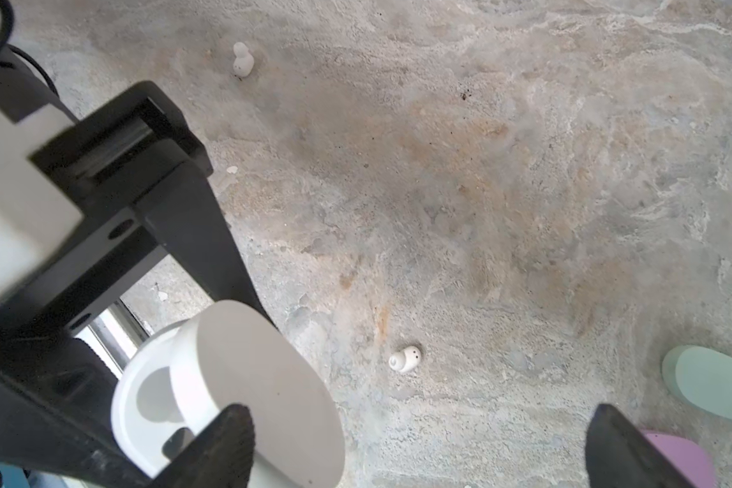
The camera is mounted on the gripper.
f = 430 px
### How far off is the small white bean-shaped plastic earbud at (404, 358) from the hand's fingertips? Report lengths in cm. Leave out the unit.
24

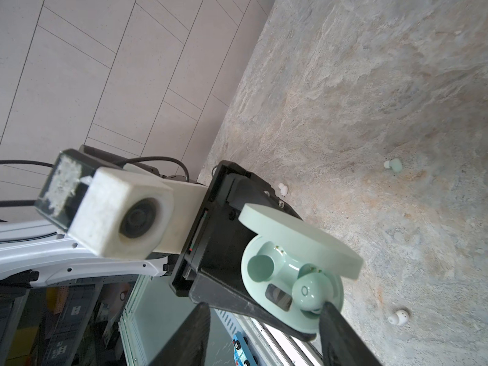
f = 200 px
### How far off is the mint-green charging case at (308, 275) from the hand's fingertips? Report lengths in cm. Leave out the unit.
3

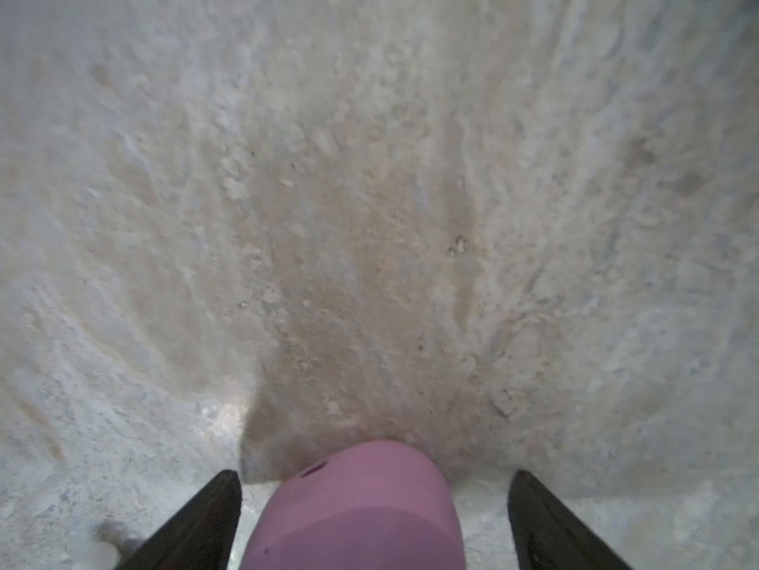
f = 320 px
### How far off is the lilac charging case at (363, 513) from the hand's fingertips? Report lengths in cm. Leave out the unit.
3

